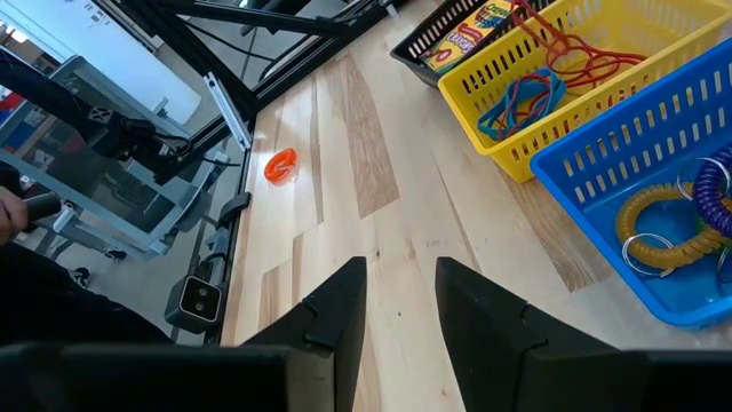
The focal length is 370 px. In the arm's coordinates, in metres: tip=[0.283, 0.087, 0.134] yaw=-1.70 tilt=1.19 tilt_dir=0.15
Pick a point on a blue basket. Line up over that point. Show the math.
Blue basket: at (623, 153)
Going straight down, the gripper lands at: (544, 399)
Error right in the image ~ 0.091 m
Error up in the image ~ 0.114 m
Image right, in the arm's axes = (cos(yaw), sin(yaw)) = (cos(-1.70), sin(-1.70)) = (-0.129, -0.992)
Image up, in the arm's axes = (-sin(yaw), cos(yaw)) = (0.992, -0.129)
Move = error right * image right + error up * image up = 0.091 * (-0.129, -0.992) + 0.114 * (0.992, -0.129) = (0.101, -0.105) m
New position = tip + move = (0.283, 0.087) + (0.101, -0.105) = (0.384, -0.018) m
Distance to move = sqrt(0.101**2 + (-0.105)**2) = 0.146 m
Lined up to begin with (within 0.02 m)? 0.146 >= 0.02, so no
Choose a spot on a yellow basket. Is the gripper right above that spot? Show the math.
Yellow basket: at (667, 30)
Going straight down, the gripper lands at: (544, 399)
Error right in the image ~ 0.152 m
Error up in the image ~ 0.196 m
Image right, in the arm's axes = (cos(yaw), sin(yaw)) = (cos(-1.70), sin(-1.70)) = (-0.129, -0.992)
Image up, in the arm's axes = (-sin(yaw), cos(yaw)) = (0.992, -0.129)
Move = error right * image right + error up * image up = 0.152 * (-0.129, -0.992) + 0.196 * (0.992, -0.129) = (0.175, -0.176) m
New position = tip + move = (0.283, 0.087) + (0.175, -0.176) = (0.458, -0.089) m
Distance to move = sqrt(0.175**2 + (-0.176)**2) = 0.248 m
Lined up (within 0.02 m)? 0.248 >= 0.02, so no
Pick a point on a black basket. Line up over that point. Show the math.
Black basket: at (413, 50)
Going straight down, the gripper lands at: (544, 399)
Error right in the image ~ -0.019 m
Error up in the image ~ 0.349 m
Image right, in the arm's axes = (cos(yaw), sin(yaw)) = (cos(-1.70), sin(-1.70)) = (-0.129, -0.992)
Image up, in the arm's axes = (-sin(yaw), cos(yaw)) = (0.992, -0.129)
Move = error right * image right + error up * image up = -0.019 * (-0.129, -0.992) + 0.349 * (0.992, -0.129) = (0.349, -0.026) m
New position = tip + move = (0.283, 0.087) + (0.349, -0.026) = (0.632, 0.061) m
Distance to move = sqrt(0.349**2 + (-0.026)**2) = 0.350 m
Lined up to begin with (within 0.02 m)? 0.350 >= 0.02, so no
